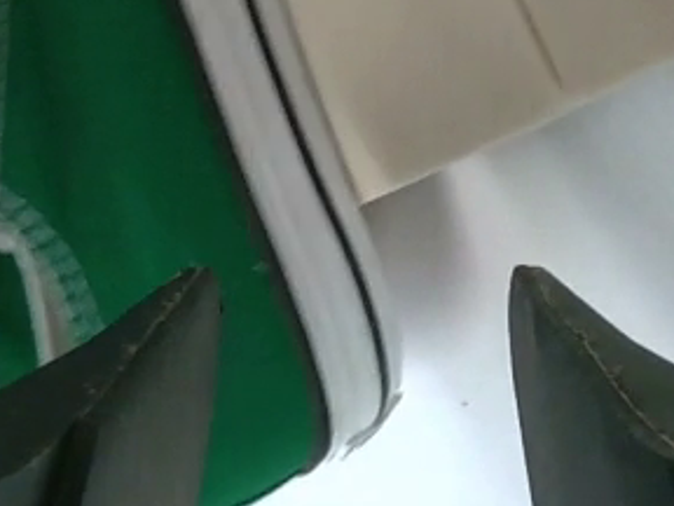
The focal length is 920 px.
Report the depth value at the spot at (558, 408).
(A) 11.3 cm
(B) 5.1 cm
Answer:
(A)
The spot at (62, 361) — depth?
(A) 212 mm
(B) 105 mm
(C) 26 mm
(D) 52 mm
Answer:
(B)
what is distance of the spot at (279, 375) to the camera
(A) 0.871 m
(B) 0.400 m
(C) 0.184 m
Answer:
(C)
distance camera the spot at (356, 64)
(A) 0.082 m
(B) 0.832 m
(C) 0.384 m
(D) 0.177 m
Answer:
(D)
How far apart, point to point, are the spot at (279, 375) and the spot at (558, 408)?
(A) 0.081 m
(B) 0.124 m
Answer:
(A)
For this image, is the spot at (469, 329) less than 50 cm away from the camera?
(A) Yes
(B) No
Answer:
(A)
